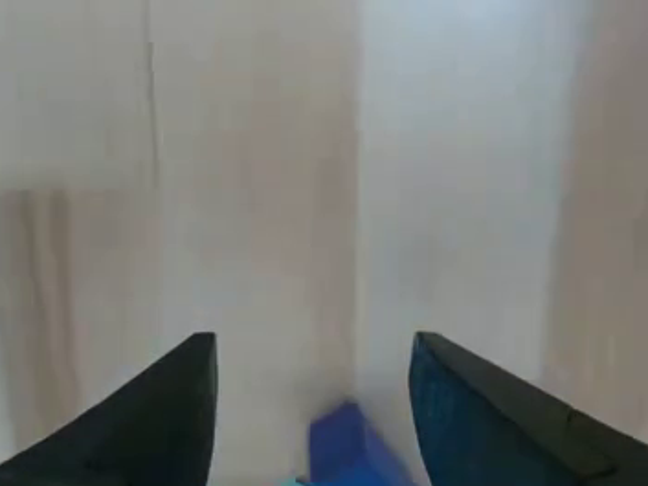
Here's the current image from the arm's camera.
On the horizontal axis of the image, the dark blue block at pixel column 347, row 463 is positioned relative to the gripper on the right.
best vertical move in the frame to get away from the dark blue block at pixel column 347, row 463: up
